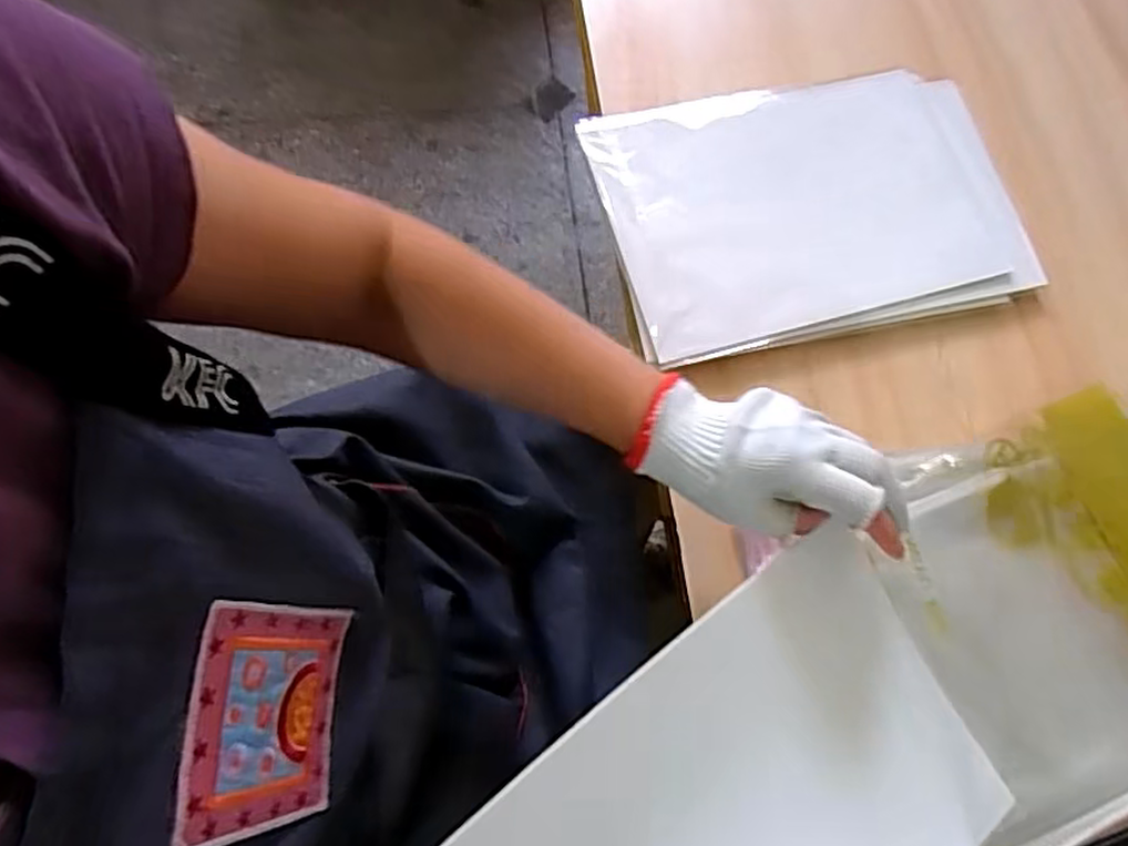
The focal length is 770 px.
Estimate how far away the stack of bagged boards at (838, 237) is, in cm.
61.4
